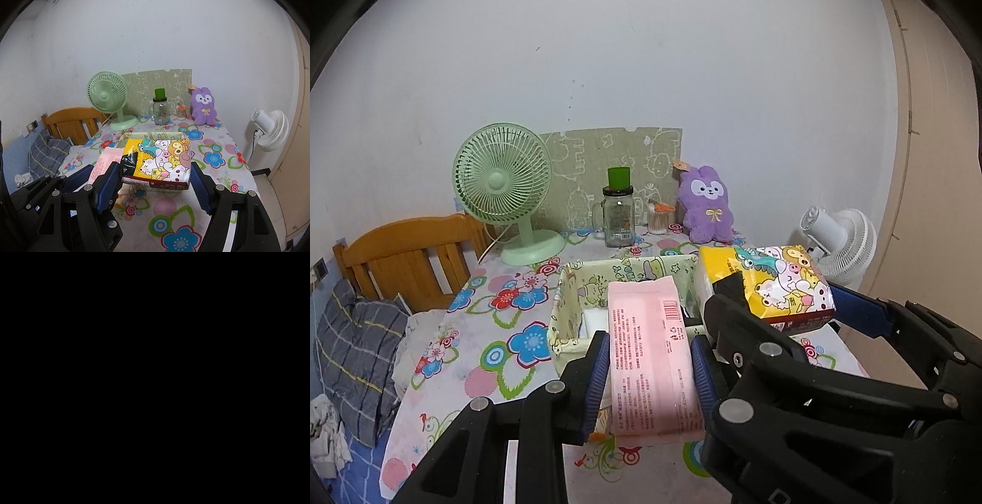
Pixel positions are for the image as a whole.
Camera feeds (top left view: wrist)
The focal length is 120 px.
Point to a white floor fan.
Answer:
[269,132]

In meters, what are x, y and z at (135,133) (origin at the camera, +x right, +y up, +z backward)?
(-0.060, -0.003, -0.392)

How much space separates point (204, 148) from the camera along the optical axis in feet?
1.42

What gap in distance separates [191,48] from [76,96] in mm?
885

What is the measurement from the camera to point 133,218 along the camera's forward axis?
0.771 feet

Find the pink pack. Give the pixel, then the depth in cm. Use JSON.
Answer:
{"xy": [106, 161], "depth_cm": 14.9}

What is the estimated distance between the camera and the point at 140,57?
598 mm

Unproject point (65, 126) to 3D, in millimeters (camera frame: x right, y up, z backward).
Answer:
(-858, 63, -919)

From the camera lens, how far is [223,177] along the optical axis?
30.3 centimetres

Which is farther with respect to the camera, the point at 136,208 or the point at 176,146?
the point at 136,208

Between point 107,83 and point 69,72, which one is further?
point 69,72

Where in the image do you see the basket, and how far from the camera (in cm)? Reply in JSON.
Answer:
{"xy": [155, 134], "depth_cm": 38.1}

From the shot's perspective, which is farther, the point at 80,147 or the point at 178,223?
the point at 80,147

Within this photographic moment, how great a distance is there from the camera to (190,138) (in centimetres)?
50.3

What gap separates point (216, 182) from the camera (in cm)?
29.4

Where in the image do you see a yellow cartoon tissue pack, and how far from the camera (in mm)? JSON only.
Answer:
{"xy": [159, 161], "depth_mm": 112}

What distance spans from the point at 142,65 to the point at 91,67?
1.213 ft

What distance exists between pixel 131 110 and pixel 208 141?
0.53 m

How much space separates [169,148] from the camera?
11.8 centimetres

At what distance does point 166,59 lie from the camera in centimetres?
58.7

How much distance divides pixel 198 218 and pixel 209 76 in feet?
2.27
